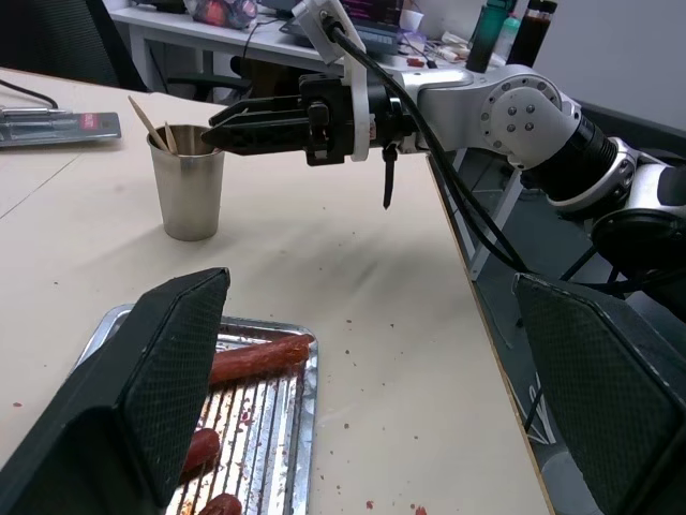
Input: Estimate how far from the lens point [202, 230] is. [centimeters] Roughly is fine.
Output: Approximately 38 cm.
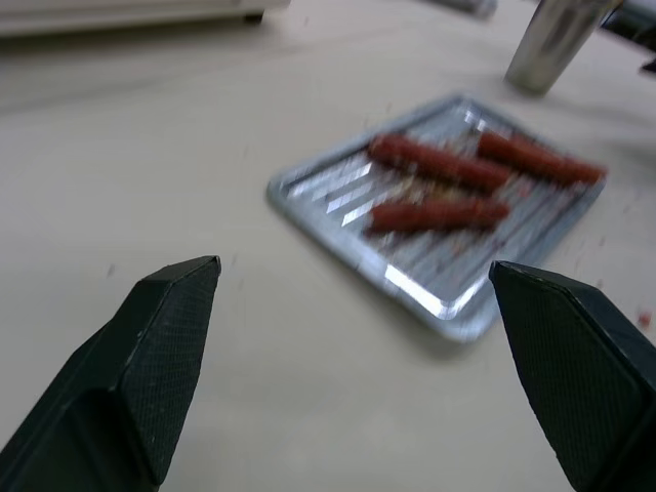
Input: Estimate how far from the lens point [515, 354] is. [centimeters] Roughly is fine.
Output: Approximately 9 cm.
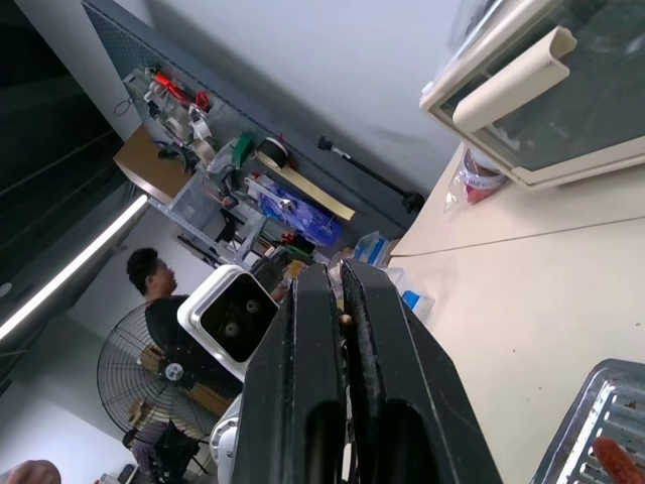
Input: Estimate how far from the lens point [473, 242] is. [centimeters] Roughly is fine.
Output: Approximately 59 cm.
